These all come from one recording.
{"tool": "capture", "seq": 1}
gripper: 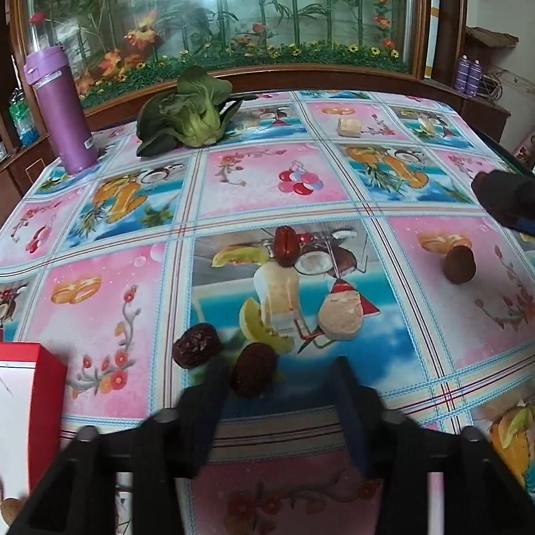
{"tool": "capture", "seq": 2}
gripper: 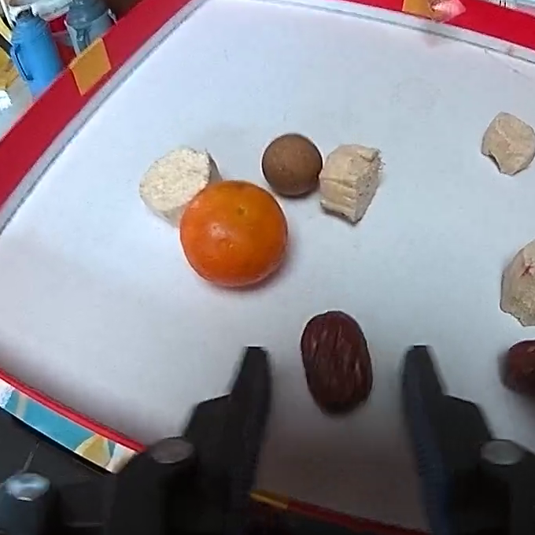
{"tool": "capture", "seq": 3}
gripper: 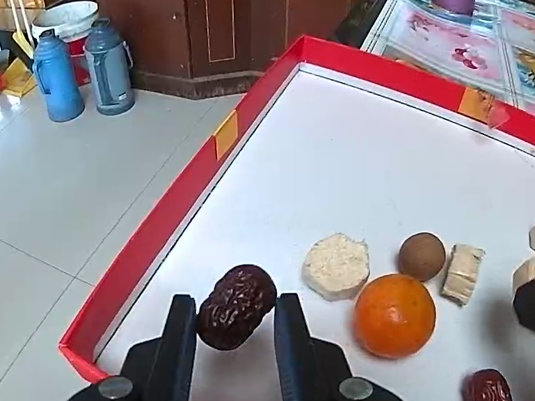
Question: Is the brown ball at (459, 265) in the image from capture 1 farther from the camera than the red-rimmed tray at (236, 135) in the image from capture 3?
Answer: No.

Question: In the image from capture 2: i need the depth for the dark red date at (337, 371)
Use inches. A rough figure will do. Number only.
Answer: 5

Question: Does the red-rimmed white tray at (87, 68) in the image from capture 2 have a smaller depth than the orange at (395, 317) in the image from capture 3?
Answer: No.

